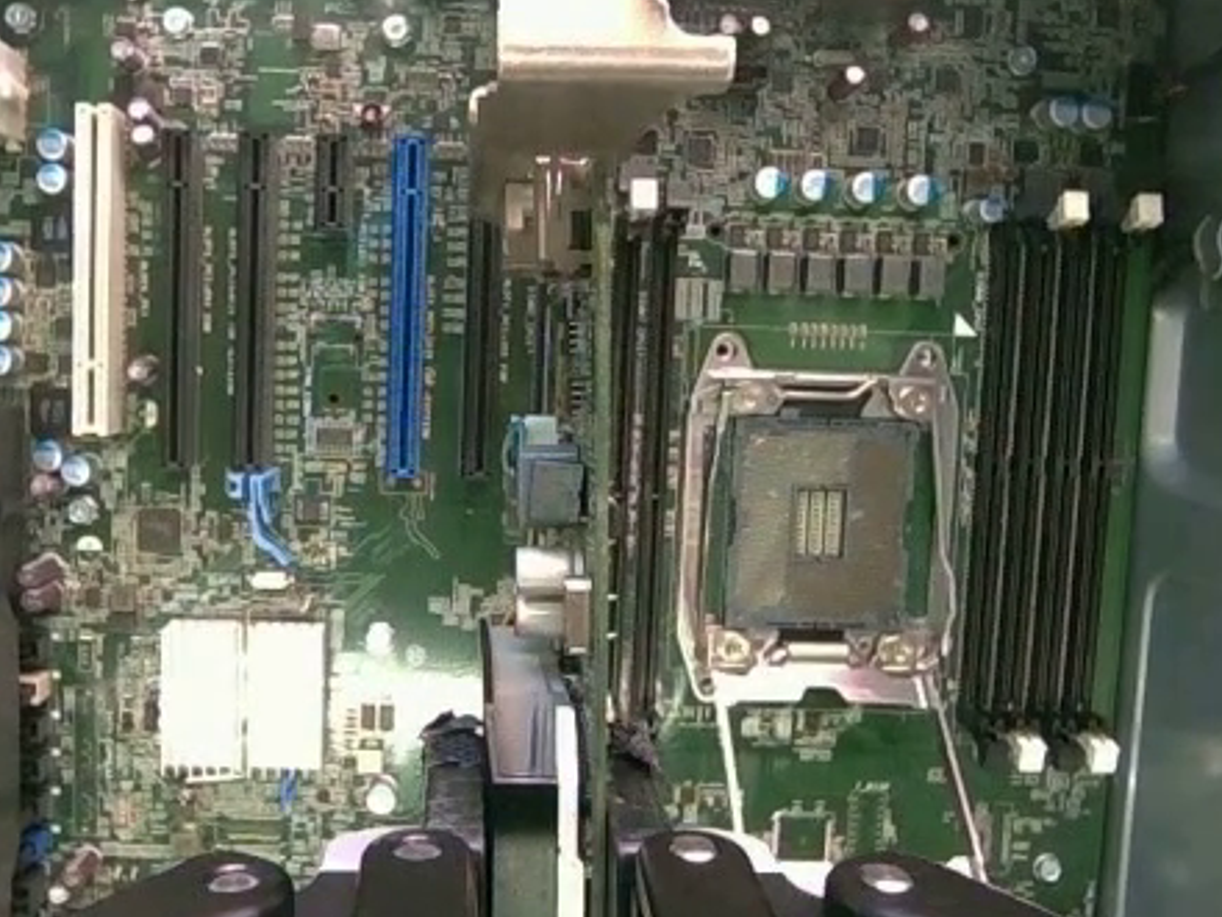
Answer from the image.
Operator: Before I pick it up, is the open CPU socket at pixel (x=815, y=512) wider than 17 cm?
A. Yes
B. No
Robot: B
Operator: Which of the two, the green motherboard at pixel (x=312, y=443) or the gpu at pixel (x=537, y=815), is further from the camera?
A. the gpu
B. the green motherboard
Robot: B
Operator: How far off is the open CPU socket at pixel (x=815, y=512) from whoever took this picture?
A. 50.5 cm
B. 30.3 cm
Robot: B
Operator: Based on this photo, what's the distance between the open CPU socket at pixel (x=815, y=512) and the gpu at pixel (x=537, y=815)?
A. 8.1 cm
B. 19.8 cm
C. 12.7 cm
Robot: B
